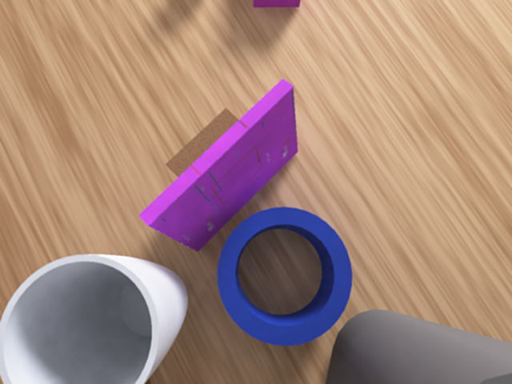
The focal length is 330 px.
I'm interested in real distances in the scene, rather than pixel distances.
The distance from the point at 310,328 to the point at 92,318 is 0.164 m.
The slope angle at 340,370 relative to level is 90 deg.
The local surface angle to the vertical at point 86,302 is 5 deg.
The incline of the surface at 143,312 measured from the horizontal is 0 deg.
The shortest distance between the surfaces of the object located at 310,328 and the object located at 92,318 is 0.027 m.
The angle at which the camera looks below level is 79 deg.
